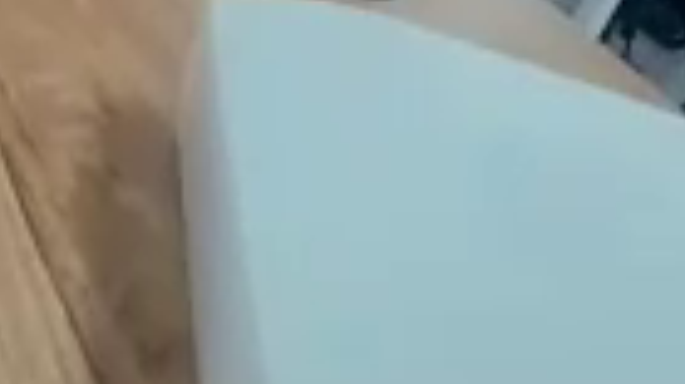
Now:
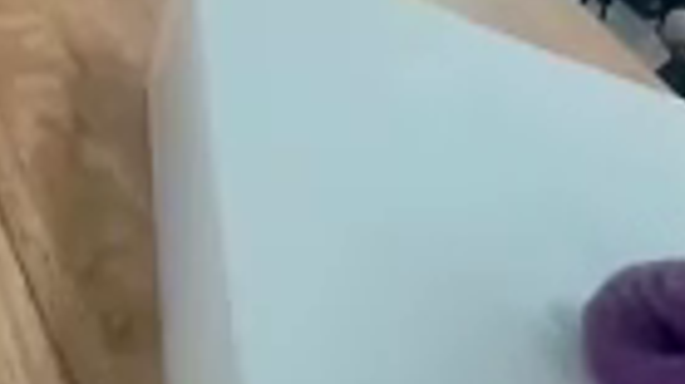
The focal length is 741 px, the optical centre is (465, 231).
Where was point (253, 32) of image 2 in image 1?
[270, 70]
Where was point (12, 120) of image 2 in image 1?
[50, 168]
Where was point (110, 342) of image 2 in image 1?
[147, 366]
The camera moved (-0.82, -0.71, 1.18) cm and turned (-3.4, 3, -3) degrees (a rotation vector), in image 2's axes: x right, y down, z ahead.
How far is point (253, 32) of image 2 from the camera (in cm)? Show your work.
In image 1: (270, 70)
Lens distortion: too large to triangulate
Depth by eye ~ 19.6 cm
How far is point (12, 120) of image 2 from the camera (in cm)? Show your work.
In image 1: (50, 168)
Lens distortion: too large to triangulate
Depth by eye ~ 20.8 cm
